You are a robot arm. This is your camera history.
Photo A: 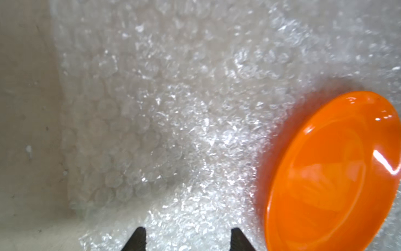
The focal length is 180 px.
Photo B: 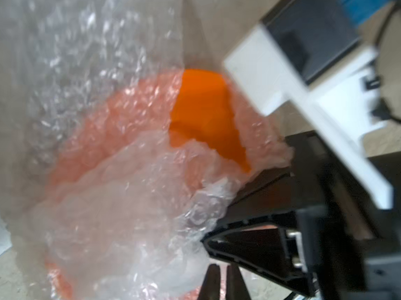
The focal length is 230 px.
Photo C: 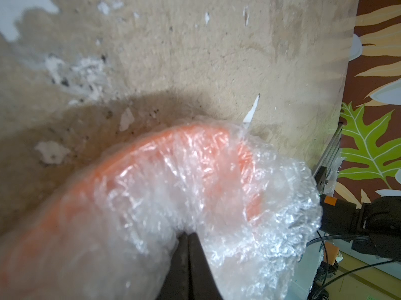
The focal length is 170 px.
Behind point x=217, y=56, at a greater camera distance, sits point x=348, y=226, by 20.8 centimeters.
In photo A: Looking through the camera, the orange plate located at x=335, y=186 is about 16.9 centimeters away.
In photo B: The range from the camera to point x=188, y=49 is 14.5 centimeters.
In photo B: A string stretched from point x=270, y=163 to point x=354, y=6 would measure 8.9 centimeters.
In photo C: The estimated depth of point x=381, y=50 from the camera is 40.5 centimeters.
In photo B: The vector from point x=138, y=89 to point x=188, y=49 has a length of 3.9 centimeters.
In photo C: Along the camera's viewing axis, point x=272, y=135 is 17.4 centimeters out.
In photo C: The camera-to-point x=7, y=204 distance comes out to 4.5 centimeters.
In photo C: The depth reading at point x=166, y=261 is 8.2 centimeters.
